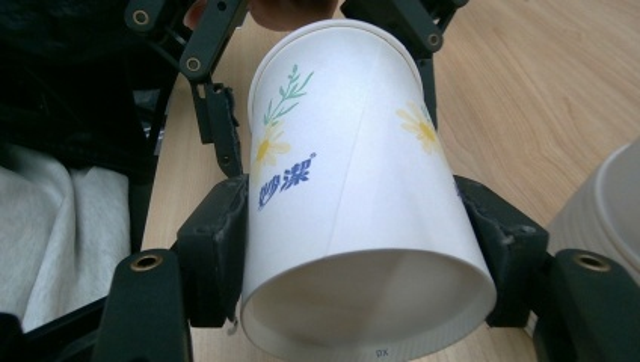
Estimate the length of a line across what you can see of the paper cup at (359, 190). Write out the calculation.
Real size: about 5.0 cm
Edges: (249, 190), (455, 190)
Size in pixels = 455 - 249 = 206 px
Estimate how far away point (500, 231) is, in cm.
7.0
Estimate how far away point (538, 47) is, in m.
0.309
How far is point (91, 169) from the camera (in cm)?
31.0
